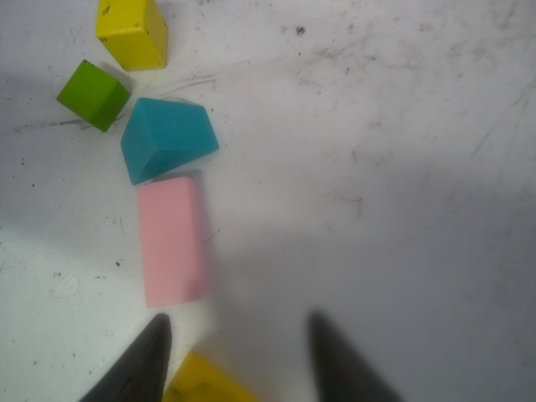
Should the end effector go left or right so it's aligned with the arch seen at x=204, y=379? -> left
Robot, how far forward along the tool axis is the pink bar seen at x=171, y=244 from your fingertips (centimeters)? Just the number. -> 3.3
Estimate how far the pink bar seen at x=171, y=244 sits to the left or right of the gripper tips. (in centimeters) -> left 3.2
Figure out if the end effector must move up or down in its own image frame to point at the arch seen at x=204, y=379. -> down
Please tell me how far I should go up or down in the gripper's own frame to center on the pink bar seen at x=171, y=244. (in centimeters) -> up 1.3
